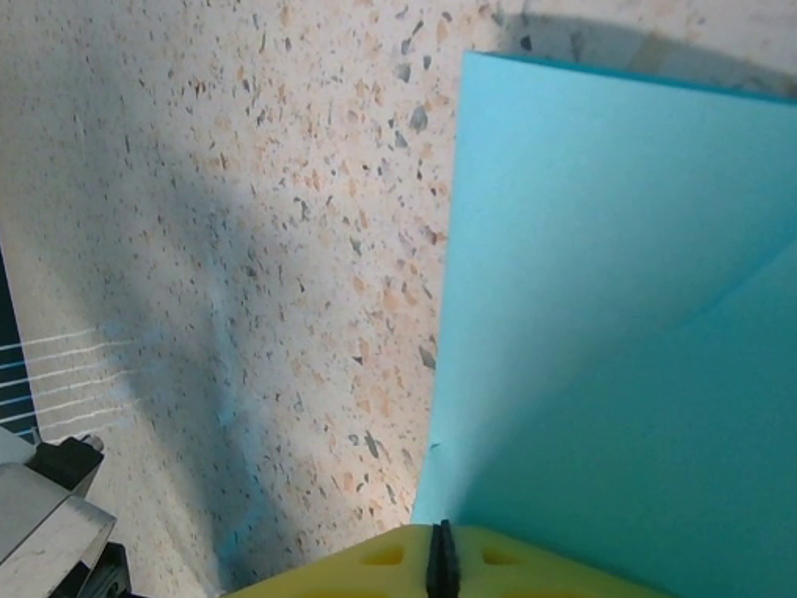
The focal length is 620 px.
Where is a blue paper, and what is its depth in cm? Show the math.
Position in the image: (684, 383)
Endpoints: (674, 593), (729, 95)
Size in the image = sqrt((729 - 674)^2 + (593 - 95)^2) = 501 px
True size: about 5.2 cm
Depth = focal length * true size / size in the image = 620 * 5.2 / 501 = 6.4 cm
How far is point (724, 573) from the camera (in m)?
0.063
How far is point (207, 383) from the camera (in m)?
0.177
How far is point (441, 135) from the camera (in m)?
0.083
